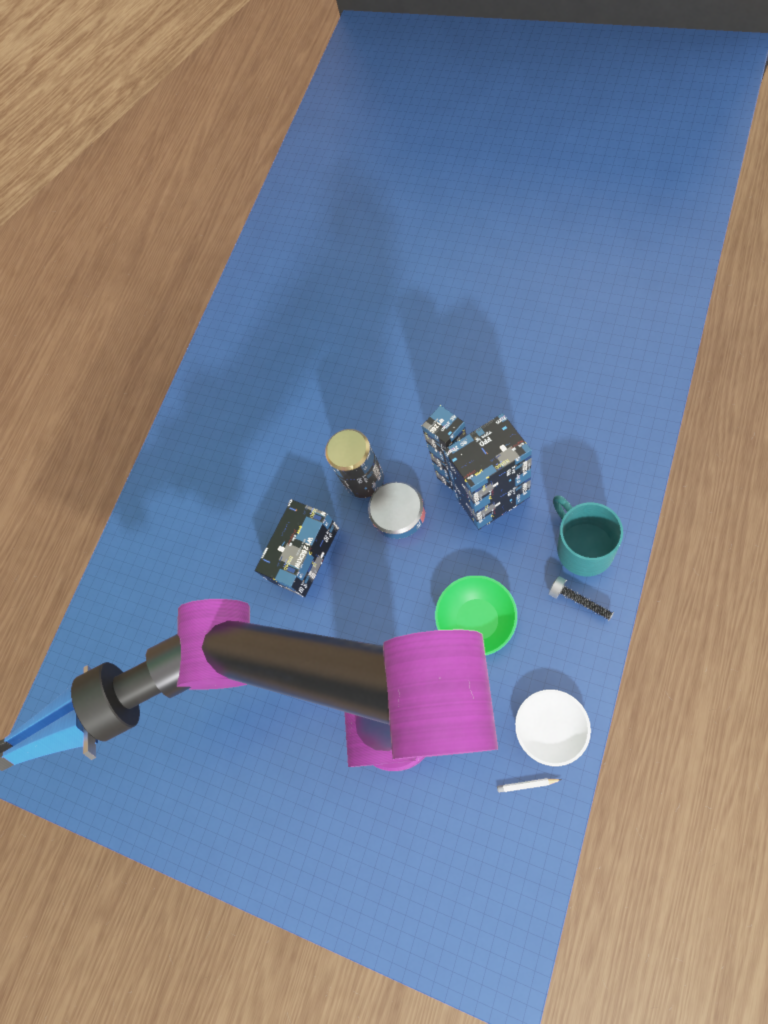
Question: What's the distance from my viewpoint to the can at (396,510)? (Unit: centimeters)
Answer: 104.9

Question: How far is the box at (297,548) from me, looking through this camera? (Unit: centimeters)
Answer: 101.7

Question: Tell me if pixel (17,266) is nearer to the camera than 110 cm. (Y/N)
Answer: N

